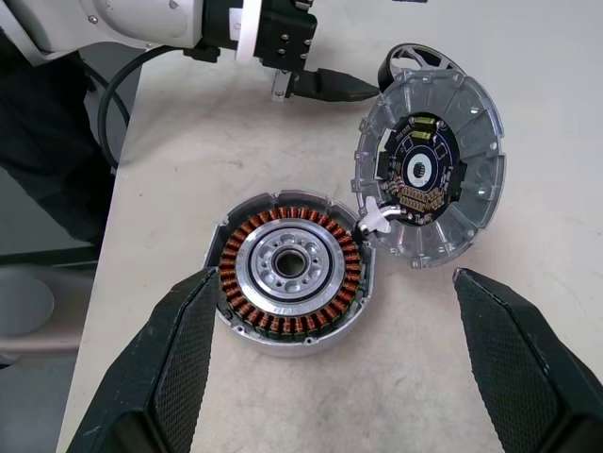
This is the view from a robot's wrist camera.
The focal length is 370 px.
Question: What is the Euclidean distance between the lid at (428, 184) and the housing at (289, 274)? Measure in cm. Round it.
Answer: About 8 centimetres

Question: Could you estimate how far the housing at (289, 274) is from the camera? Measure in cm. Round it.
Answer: About 19 centimetres

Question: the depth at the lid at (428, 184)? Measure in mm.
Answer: About 162 millimetres

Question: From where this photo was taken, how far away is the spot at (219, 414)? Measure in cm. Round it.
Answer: About 18 centimetres

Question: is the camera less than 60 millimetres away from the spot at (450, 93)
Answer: No

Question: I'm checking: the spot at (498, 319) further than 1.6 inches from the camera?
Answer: Yes

